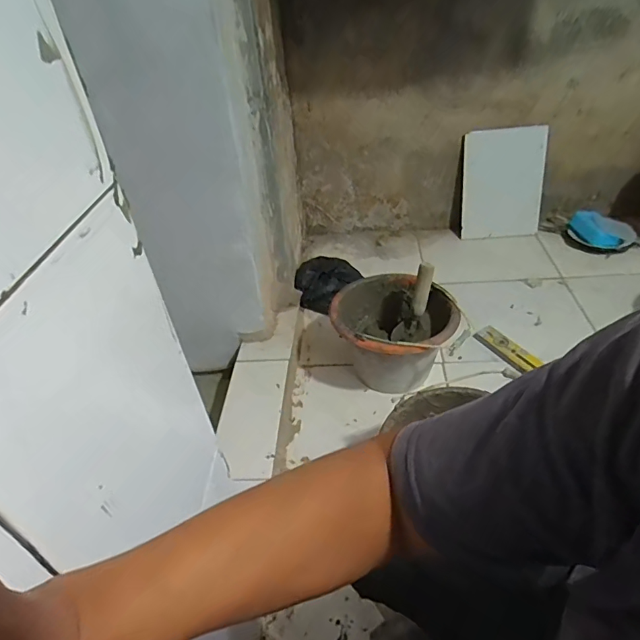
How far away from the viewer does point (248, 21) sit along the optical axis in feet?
3.04

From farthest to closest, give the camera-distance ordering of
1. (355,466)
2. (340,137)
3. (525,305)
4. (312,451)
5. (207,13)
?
(340,137) → (525,305) → (312,451) → (207,13) → (355,466)

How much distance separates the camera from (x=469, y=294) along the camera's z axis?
52.60 inches

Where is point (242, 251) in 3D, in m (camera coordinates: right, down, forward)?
(-0.196, -0.174, 1.153)

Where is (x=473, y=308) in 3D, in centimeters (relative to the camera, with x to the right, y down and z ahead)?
(45.1, -3.3, 133.6)

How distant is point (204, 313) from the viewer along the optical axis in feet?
4.09

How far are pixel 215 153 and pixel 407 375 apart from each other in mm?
636

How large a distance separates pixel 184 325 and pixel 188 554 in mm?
1069

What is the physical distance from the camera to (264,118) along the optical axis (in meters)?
1.06

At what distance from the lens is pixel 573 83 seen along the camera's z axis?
5.290 feet

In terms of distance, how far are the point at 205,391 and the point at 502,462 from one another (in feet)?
3.90

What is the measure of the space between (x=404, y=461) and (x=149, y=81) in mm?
884

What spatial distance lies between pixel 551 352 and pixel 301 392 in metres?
0.72

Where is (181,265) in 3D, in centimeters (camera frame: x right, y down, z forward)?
(-35.6, -14.1, 116.7)

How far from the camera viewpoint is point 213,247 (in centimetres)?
114.5

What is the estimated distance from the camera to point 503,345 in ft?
3.83

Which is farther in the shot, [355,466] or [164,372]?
[164,372]

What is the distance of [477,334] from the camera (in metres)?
1.20

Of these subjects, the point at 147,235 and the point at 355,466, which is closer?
the point at 355,466

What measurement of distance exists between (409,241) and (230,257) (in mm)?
761

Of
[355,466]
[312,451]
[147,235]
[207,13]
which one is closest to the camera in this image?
[355,466]

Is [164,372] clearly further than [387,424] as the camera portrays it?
No

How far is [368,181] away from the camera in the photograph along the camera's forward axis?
1.60 m
